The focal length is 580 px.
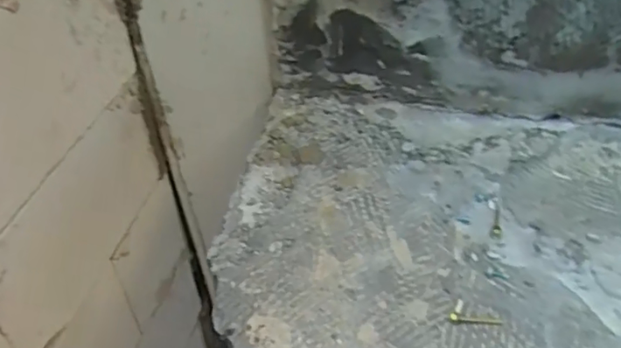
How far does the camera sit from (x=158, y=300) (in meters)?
1.035

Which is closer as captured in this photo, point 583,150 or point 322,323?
point 322,323

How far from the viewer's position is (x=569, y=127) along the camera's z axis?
2.434 feet

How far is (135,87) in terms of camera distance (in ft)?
2.889

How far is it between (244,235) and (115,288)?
35.3cm

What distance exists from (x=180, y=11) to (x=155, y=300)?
1.638 ft

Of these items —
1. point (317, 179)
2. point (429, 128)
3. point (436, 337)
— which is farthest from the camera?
point (429, 128)

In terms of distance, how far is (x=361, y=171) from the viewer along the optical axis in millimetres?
700

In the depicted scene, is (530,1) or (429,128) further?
(429,128)

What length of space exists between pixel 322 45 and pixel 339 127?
11.9cm

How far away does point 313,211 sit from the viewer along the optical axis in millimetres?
658

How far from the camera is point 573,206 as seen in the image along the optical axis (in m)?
0.634

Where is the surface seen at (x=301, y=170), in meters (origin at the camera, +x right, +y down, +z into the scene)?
(-0.011, -0.004, 0.710)

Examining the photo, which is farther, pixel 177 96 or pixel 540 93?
pixel 177 96

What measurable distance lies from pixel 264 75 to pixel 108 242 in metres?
0.331

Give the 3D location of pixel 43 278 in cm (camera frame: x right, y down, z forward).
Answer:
(-32.7, 12.8, 71.0)

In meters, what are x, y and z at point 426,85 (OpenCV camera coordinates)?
(0.156, -0.119, 0.774)

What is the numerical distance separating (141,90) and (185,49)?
10.8 centimetres

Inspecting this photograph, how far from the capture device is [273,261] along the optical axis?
0.605 metres

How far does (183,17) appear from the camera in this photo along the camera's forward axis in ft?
2.721

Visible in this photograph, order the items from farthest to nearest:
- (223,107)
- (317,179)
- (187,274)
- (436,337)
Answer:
(187,274) > (223,107) > (317,179) > (436,337)

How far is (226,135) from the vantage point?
930 millimetres

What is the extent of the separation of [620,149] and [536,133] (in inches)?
3.88
